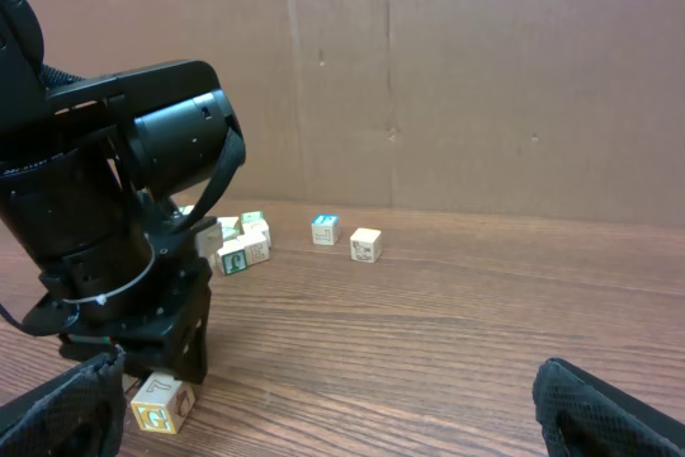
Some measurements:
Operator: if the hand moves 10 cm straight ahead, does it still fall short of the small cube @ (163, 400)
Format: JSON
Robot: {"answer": true}
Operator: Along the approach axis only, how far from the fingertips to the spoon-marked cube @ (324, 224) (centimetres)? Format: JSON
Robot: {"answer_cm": 41.9}
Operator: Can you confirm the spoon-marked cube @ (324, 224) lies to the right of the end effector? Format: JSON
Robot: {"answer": false}
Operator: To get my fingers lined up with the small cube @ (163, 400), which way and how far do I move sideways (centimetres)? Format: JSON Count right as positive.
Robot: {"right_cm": -12.6}
